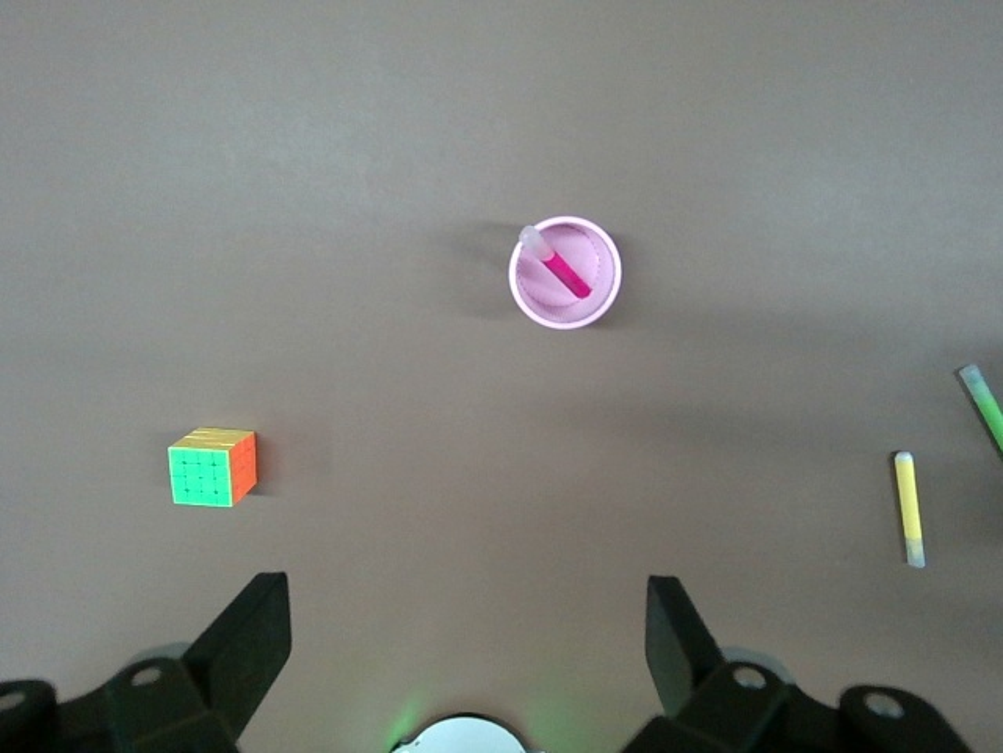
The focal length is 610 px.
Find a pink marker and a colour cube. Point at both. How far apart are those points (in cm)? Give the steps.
Pink marker: at (530, 239), depth ≈ 46.8 cm
Colour cube: at (213, 463), depth ≈ 57.6 cm
Offset across the image ≈ 35.1 cm
Depth offset = 57.6 - 46.8 = 10.8 cm
Distance = sqrt(offset across the image^2 + depth offset^2) = sqrt(35.1^2 + 10.8^2) = 36.7 cm
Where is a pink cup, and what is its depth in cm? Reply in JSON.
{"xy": [552, 301], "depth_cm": 57.8}
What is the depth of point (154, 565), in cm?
67.0
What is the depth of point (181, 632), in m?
0.69
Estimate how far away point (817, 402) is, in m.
0.60
